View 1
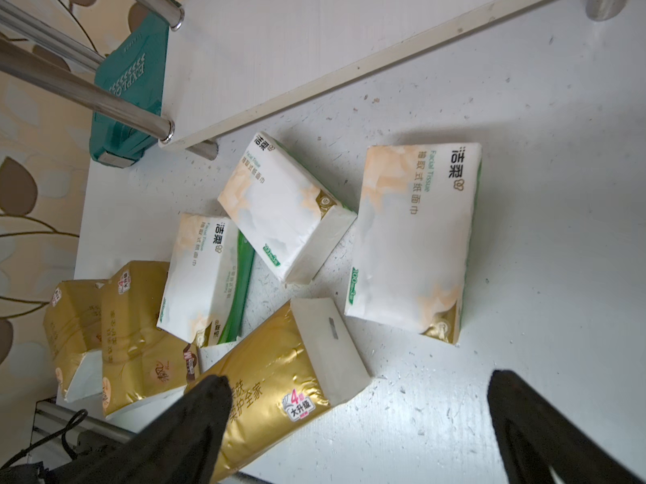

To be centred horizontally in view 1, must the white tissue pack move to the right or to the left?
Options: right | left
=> left
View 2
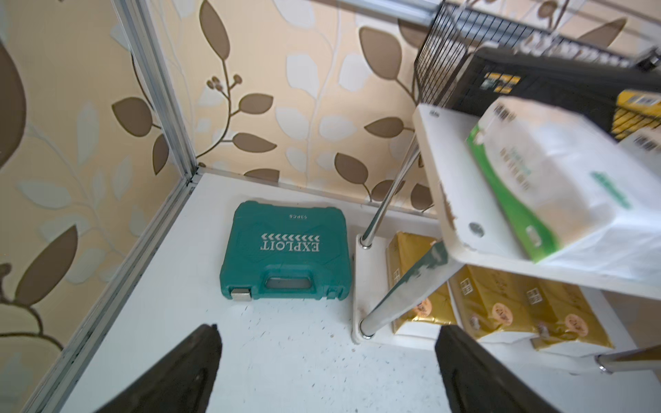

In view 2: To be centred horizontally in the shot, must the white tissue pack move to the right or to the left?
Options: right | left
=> left
